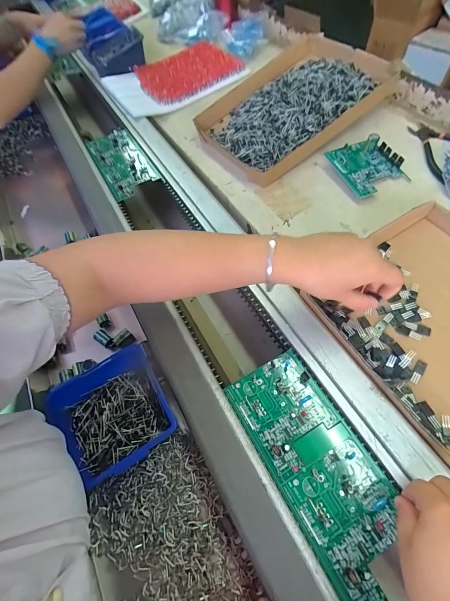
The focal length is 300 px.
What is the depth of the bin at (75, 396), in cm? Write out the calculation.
Endpoints: (48, 422), (151, 366)
Real span ≈ 13.7 cm
Apparent span = √((151 - 48)² + (422 - 366)²) = 117 px
Distance = focal length × real span / apparent span = 300 × 13.7 / 117 = 35.1 cm
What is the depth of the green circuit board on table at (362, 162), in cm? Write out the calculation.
Endpoints: (341, 178), (401, 155)
Real span ≈ 10.4 cm
Apparent span = √((401 - 341)² + (178 - 155)²) = 64 px
Distance = focal length × real span / apparent span = 300 × 10.4 / 64 = 48.8 cm
